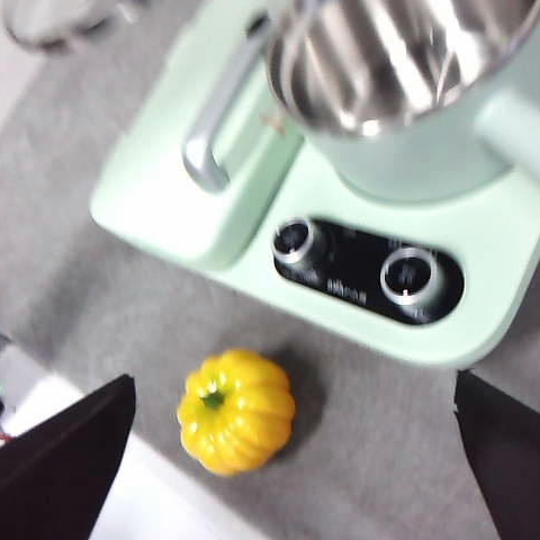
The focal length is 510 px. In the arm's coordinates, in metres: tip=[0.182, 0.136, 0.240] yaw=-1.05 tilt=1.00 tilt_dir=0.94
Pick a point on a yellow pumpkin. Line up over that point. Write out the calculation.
Yellow pumpkin: at (236, 410)
Spot straight below the gripper: (500, 485)
Gap right in the picture ~ -0.143 m
Gap up in the picture ~ 0.045 m
Picture right, in the arm's axes = (cos(yaw), sin(yaw)) = (cos(-1.05), sin(-1.05)) = (0.498, -0.867)
Picture up, in the arm's axes = (-sin(yaw), cos(yaw)) = (0.867, 0.498)
Move = gap right * picture right + gap up * picture up = -0.143 * (0.498, -0.867) + 0.045 * (0.867, 0.498) = (-0.032, 0.146) m
Goal = tip + move = (0.182, 0.136) + (-0.032, 0.146) = (0.150, 0.282) m
Distance to move = sqrt((-0.032)**2 + 0.146**2) = 0.149 m
Lined up before the move (within 0.02 m)? 0.149 >= 0.02, so no
